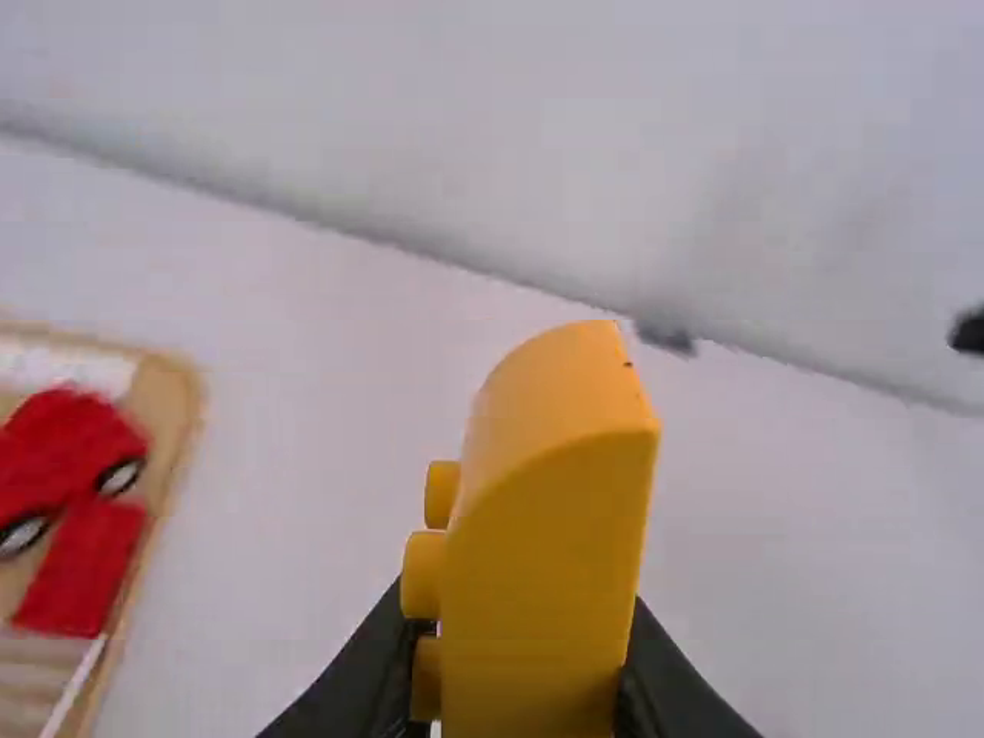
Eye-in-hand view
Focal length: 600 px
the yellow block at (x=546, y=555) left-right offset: 0.4 cm to the right
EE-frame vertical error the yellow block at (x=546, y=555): 2.5 cm up
